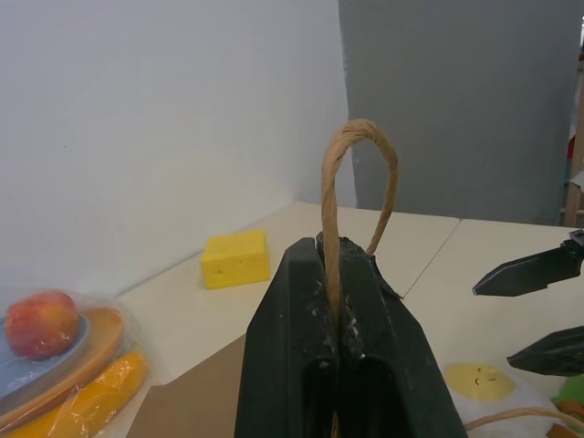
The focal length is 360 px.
1. the depth at point [161, 276]?
61.8 cm, roughly.
2. the depth at point [322, 72]?
86.8 cm, roughly.
3. the depth at point [520, 272]?
25.4 cm, roughly.
4. the depth at point [546, 256]?
24.5 cm, roughly.
5. the depth at point [132, 302]?
55.3 cm, roughly.
